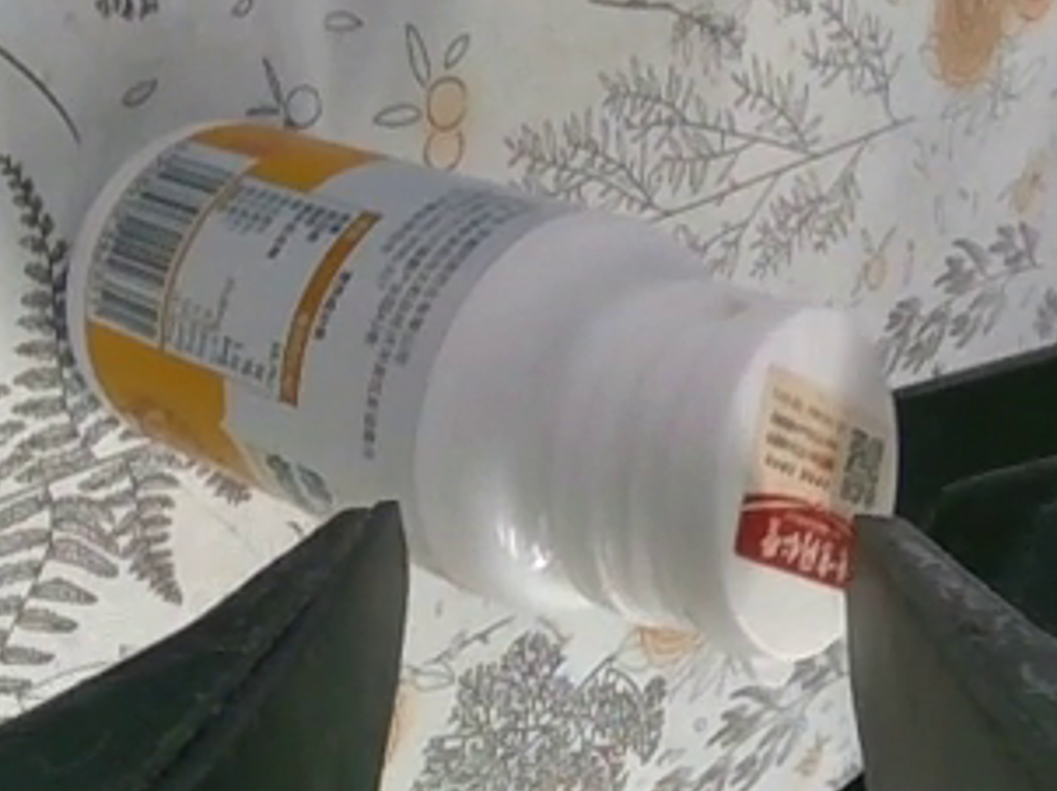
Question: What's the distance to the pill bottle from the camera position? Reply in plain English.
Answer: The camera's distance to the pill bottle comes out to 16.9 centimetres.

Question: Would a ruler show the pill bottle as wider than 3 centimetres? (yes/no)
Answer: Yes

